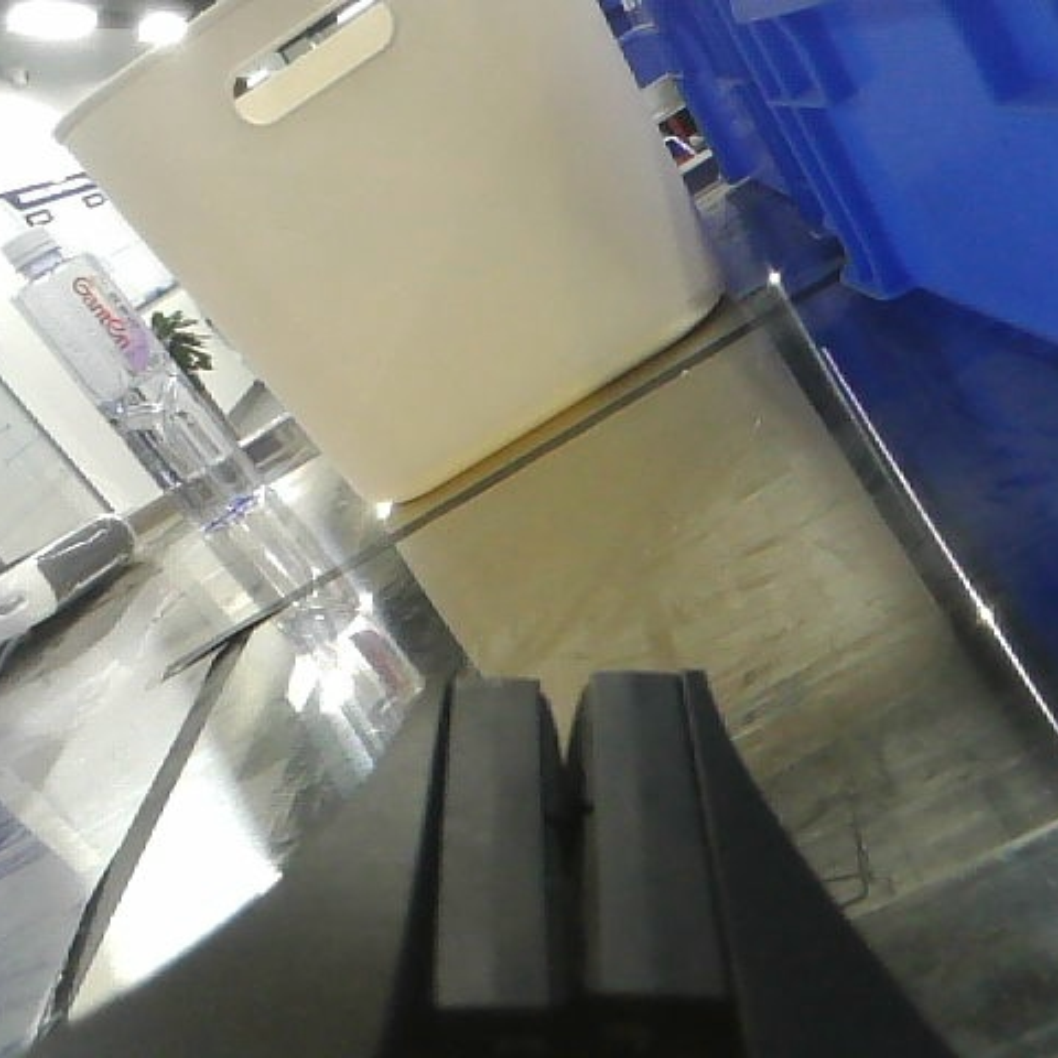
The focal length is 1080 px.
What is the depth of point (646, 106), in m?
0.496
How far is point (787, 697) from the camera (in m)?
0.251
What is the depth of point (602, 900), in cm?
7.8
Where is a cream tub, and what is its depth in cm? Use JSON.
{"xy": [435, 243], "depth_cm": 49.9}
